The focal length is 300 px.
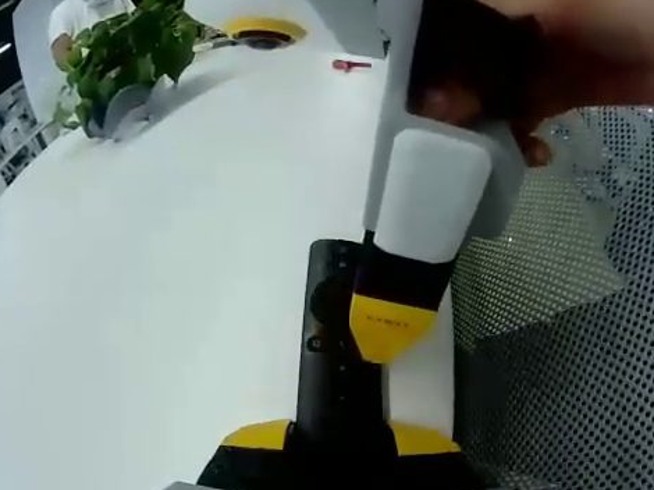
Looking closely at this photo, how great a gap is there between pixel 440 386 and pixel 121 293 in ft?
0.723

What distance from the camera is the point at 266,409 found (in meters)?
0.125

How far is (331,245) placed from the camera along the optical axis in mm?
153

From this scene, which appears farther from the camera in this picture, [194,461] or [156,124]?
[156,124]

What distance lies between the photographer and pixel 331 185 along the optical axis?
0.798ft

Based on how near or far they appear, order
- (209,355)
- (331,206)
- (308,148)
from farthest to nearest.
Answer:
(308,148) → (331,206) → (209,355)

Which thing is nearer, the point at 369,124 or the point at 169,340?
the point at 169,340

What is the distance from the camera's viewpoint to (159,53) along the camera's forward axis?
1.382 ft

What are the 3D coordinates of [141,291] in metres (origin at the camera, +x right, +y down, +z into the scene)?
(-0.134, 0.030, 0.179)

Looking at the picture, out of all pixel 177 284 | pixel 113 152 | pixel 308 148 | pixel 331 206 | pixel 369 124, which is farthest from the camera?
pixel 113 152

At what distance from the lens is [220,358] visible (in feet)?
0.475

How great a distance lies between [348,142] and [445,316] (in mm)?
211

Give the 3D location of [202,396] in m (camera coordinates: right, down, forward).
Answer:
(-0.067, 0.077, 0.130)

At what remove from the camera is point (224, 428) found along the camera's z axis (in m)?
0.118

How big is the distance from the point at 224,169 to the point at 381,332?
24.4 cm

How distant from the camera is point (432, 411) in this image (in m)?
0.118

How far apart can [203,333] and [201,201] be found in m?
0.132

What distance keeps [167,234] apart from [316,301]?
0.156 m

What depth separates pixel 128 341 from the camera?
0.152 meters

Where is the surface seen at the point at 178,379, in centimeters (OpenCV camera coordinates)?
(-8.3, 7.2, 13.6)

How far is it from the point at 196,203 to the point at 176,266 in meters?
0.071

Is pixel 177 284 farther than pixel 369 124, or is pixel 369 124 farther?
pixel 369 124

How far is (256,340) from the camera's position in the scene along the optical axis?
152mm
